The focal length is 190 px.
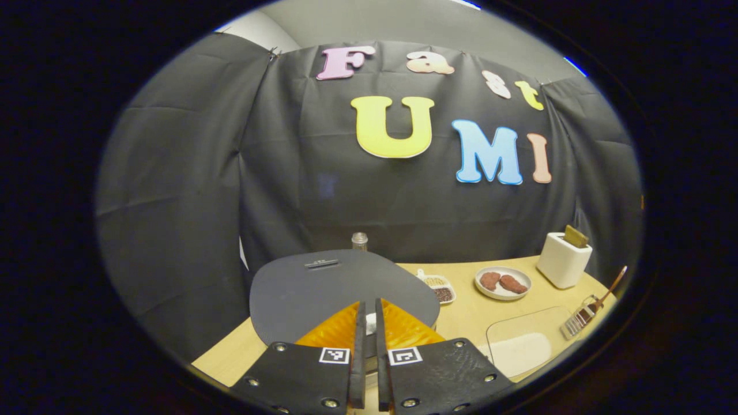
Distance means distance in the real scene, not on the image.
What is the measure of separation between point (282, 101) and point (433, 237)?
3.277 feet

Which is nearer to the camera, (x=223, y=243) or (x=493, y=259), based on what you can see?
(x=223, y=243)

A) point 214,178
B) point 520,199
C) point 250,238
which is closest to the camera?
point 214,178

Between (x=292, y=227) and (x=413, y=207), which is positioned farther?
(x=292, y=227)

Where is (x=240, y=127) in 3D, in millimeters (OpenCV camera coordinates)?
(-621, -449, 645)

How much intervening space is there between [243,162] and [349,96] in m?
0.597

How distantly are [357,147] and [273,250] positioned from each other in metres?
0.657

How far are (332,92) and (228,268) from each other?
101.0cm

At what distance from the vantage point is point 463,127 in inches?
24.67

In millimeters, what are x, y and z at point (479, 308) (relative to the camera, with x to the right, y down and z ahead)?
(294, 301, 356)

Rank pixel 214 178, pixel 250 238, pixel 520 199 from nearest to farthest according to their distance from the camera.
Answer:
pixel 214 178 < pixel 520 199 < pixel 250 238

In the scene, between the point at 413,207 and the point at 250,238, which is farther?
the point at 250,238

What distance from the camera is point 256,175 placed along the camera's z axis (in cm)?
72.1

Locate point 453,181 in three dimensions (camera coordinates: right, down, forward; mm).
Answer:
(329, -123, 661)

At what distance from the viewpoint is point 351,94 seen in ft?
2.148

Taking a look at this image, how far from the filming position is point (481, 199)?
2.162 feet

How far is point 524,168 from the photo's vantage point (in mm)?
619

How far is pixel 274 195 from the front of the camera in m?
0.741

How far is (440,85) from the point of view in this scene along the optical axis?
2.004ft

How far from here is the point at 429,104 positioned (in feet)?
2.056

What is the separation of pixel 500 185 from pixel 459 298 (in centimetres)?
55.0

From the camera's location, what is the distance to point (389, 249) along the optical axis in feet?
2.358

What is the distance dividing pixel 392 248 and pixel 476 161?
0.537 metres
